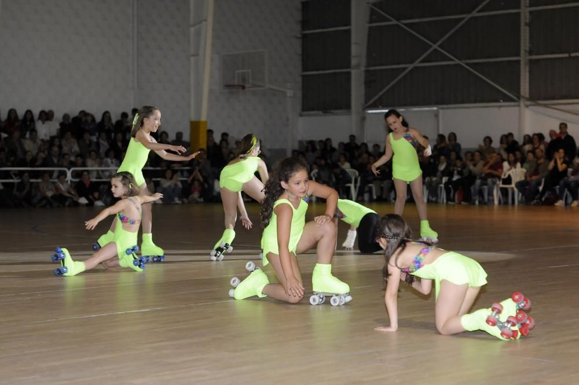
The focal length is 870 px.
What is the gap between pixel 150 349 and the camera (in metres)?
3.77

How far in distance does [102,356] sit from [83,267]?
305 centimetres

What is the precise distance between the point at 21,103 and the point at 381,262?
16188mm

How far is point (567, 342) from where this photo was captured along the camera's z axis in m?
3.88

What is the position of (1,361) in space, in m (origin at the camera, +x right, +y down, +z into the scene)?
(-1.16, 0.68, 3.51)

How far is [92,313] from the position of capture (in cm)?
474

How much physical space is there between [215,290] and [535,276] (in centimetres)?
232

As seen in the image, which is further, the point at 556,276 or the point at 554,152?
the point at 554,152

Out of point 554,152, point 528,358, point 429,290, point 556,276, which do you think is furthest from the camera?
point 554,152

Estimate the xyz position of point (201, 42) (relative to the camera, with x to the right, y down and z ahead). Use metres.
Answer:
(-2.24, -3.83, 22.27)

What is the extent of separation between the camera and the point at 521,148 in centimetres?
2144

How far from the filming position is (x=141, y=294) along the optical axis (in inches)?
218

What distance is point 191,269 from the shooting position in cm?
695

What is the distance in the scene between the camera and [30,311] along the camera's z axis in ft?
15.8

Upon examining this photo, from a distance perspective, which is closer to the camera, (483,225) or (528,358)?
(528,358)

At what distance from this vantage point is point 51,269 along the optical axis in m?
6.93

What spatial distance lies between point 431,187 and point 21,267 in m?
15.8

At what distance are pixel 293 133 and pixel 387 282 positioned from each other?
80.3ft

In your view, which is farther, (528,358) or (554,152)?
(554,152)

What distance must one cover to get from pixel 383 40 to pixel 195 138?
7.24 meters

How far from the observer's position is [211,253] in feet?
25.3

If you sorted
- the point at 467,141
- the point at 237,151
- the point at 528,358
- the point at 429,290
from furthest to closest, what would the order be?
1. the point at 467,141
2. the point at 237,151
3. the point at 429,290
4. the point at 528,358

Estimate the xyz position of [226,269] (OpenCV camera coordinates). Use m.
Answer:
(-0.50, 0.61, 6.91)
